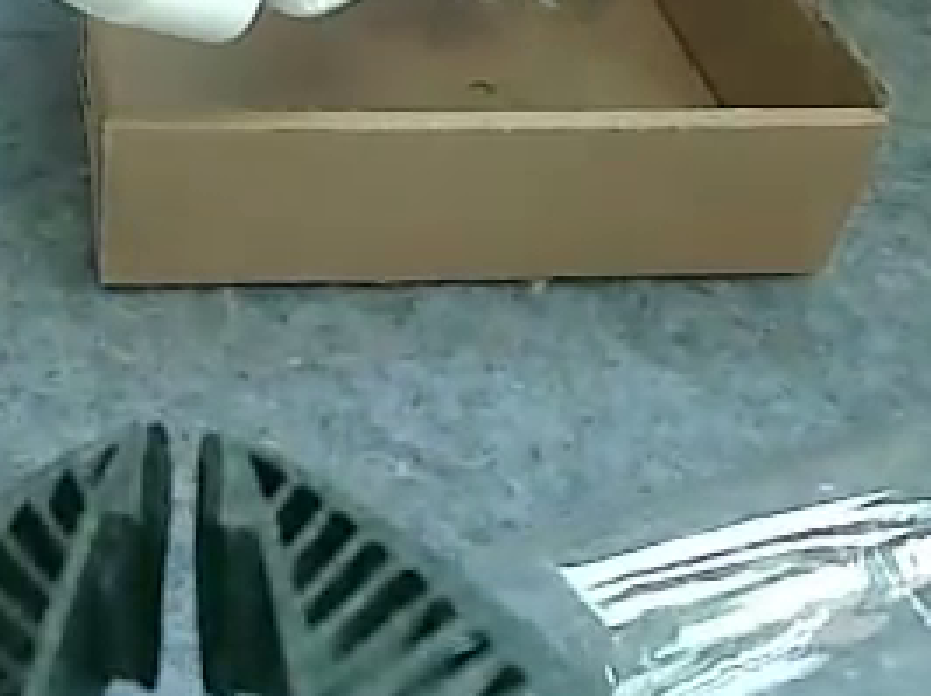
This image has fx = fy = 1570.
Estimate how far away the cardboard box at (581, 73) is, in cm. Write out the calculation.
Real size ~ 15.6 cm
Opposite edges: (85, 84), (869, 68)
Size in pixels = sqrt((869 - 85)**2 + (84 - 68)**2) = 784 px
Distance = focal length * real size / size in pixels = 1570 * 15.6 / 784 = 31.2 cm
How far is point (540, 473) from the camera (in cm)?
27.9
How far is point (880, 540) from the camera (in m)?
0.273
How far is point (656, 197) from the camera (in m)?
0.306
